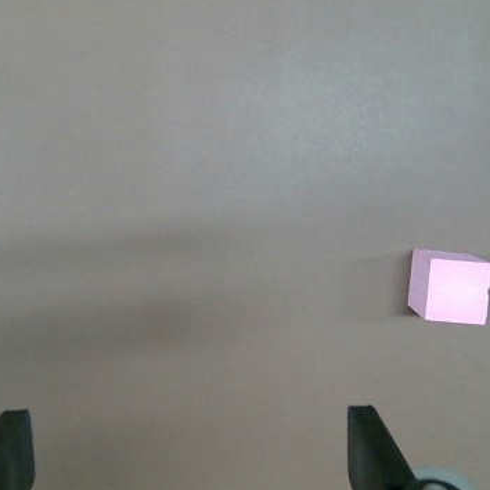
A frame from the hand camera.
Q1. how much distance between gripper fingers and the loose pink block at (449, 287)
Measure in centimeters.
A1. 42.5 centimeters

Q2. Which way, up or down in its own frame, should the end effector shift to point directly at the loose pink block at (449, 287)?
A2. down

